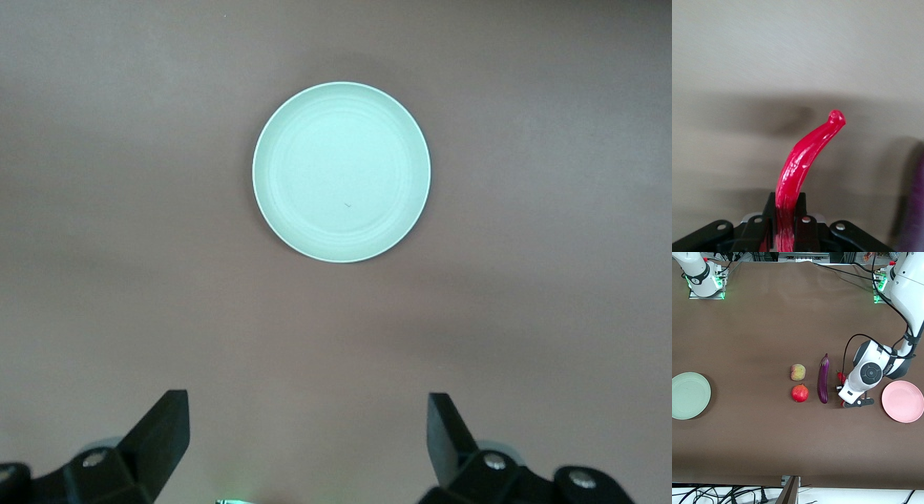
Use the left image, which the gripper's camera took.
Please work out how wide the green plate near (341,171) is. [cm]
22.5
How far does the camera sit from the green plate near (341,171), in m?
0.525
